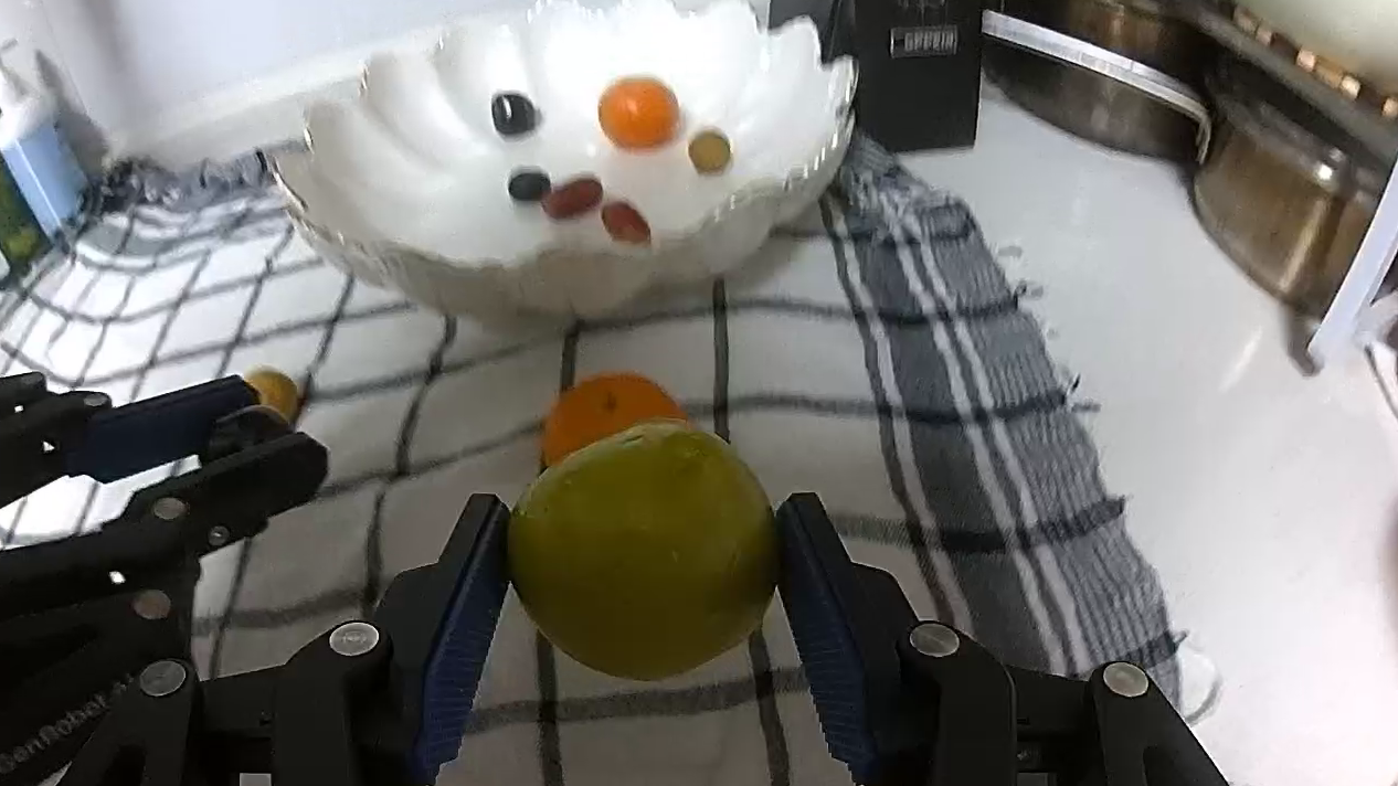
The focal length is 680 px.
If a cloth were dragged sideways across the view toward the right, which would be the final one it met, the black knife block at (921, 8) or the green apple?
the black knife block
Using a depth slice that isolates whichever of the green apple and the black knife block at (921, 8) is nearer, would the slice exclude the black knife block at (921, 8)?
yes
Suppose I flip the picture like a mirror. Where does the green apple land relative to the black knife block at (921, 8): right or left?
right
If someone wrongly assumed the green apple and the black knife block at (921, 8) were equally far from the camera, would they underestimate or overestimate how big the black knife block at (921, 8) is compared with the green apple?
underestimate
